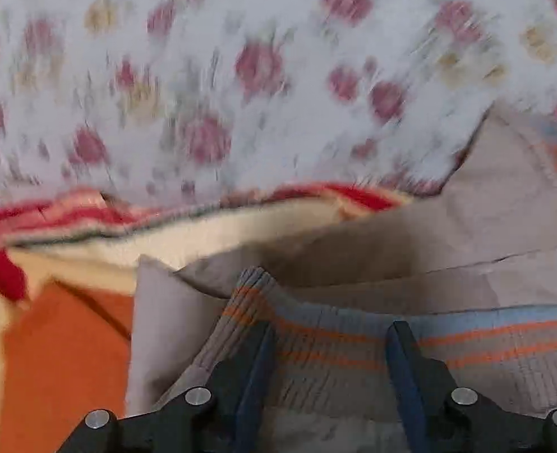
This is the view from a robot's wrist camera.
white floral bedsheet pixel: [274, 24]
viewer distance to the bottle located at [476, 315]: No bottle visible.
